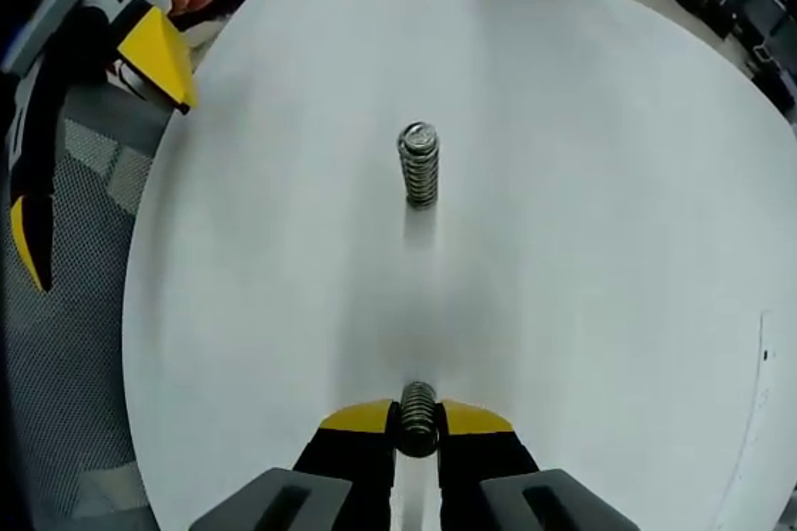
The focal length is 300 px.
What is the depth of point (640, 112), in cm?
16.4
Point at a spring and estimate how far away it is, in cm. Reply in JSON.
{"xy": [419, 145], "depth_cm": 10.0}
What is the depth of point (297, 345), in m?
0.148
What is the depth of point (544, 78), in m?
0.170
